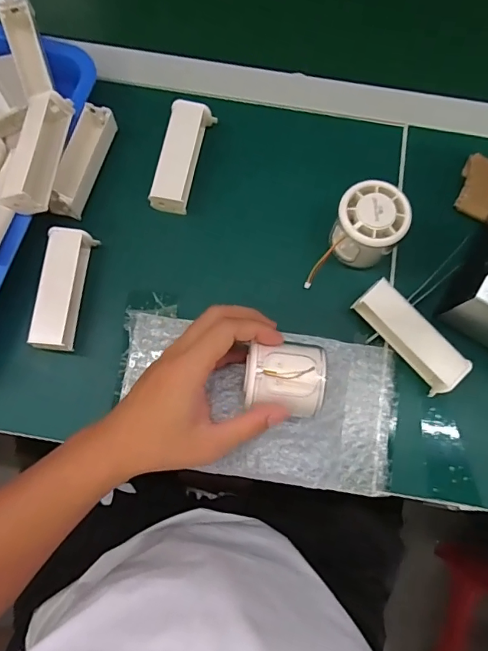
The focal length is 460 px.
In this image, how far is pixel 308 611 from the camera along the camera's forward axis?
343 millimetres

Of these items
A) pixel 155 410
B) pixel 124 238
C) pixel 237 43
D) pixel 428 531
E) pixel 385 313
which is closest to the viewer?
pixel 155 410

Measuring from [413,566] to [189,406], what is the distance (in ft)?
3.495

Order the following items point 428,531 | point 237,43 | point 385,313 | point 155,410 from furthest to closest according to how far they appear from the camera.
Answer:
point 428,531 → point 237,43 → point 385,313 → point 155,410

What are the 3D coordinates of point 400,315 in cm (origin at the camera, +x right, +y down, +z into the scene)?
(12.8, -0.8, 37.7)

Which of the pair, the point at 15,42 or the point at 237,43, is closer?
the point at 15,42

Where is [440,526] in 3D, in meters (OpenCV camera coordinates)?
(0.480, 0.490, 1.130)

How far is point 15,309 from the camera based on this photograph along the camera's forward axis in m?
0.392

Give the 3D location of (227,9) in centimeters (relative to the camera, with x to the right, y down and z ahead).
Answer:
(-2.2, -41.0, 60.1)

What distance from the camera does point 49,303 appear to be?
384mm

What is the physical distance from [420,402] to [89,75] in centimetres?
41.9

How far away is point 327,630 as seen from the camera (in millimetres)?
331

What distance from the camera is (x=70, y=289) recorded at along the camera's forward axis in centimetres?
38.6

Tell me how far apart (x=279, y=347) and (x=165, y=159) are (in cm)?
20.9

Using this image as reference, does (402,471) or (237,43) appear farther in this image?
(237,43)

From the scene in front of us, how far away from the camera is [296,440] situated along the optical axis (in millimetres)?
382

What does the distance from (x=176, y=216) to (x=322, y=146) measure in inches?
6.33

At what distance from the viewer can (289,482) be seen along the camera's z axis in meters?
0.367

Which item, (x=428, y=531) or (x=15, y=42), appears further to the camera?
(x=428, y=531)

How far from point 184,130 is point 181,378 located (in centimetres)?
23.9

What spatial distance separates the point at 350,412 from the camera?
38.9cm

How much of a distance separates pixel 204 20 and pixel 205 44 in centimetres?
2.7

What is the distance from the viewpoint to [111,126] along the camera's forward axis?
1.433ft
